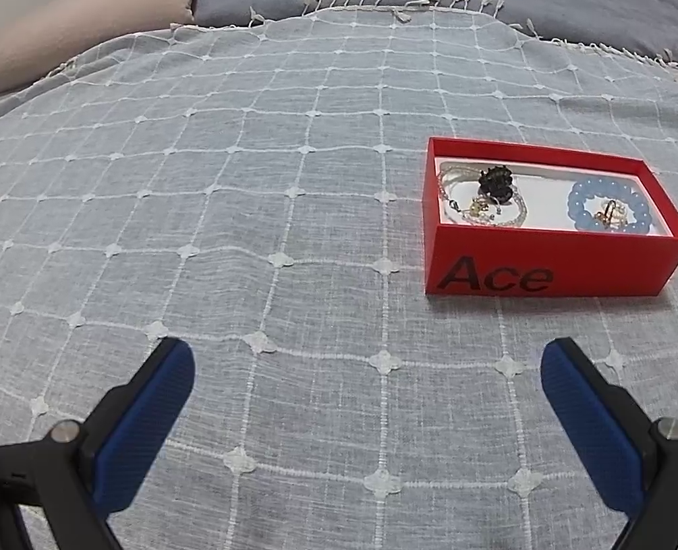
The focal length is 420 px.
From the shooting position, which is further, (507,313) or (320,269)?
(320,269)

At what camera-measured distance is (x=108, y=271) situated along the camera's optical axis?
28.0cm

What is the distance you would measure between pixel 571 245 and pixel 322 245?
0.531 ft

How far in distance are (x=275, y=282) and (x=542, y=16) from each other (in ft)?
2.282

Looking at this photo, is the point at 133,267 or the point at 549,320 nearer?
the point at 549,320

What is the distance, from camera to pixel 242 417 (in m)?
0.205

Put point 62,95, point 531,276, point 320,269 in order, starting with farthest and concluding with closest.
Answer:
point 62,95 > point 320,269 > point 531,276

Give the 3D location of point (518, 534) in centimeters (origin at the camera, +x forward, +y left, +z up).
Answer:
(15.5, -8.0, -12.5)

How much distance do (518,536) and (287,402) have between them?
0.135 metres

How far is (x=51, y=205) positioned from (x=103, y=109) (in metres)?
0.202

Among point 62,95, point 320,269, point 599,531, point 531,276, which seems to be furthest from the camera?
point 62,95

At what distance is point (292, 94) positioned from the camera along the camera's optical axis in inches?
17.62

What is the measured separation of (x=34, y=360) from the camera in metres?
0.228

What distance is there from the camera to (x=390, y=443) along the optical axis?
0.194 m

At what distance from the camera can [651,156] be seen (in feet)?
1.125

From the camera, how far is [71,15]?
0.593m

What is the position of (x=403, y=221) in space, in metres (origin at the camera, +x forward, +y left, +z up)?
(0.297, -0.046, 0.039)

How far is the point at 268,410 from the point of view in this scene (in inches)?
8.19

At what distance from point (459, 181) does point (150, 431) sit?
24.1cm

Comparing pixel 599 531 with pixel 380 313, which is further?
pixel 380 313

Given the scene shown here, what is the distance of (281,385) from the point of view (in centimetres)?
21.8

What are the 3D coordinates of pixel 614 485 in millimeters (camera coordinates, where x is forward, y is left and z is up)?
(63, -54, -45)

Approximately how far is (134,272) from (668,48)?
3.211ft
